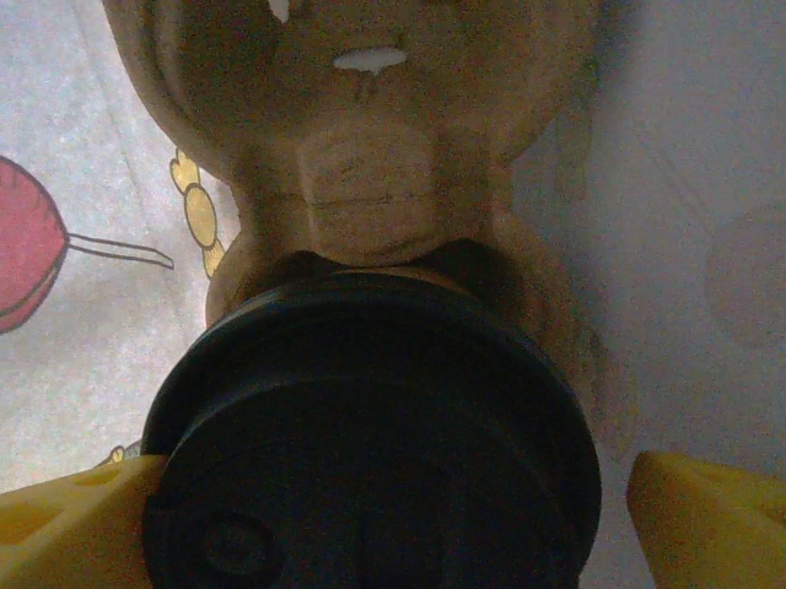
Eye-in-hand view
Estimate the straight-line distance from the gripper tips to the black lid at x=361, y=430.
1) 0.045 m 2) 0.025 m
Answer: 2)
